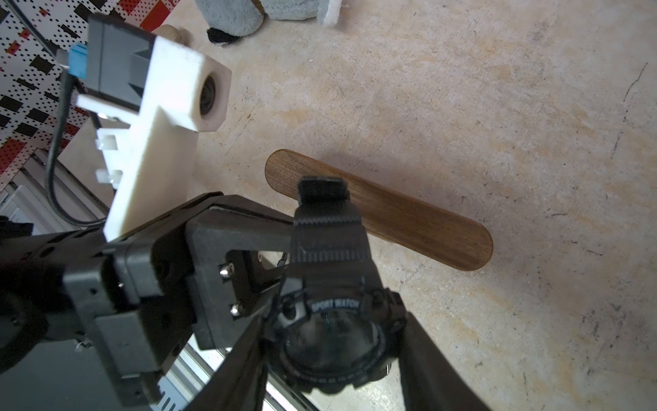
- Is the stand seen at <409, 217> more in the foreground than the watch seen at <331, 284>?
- no
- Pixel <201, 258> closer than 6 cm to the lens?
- no
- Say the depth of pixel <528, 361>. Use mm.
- approximately 271 mm
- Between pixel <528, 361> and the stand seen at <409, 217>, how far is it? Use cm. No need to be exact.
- approximately 22 cm
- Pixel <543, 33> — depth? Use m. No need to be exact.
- approximately 0.35 m
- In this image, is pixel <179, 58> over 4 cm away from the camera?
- yes
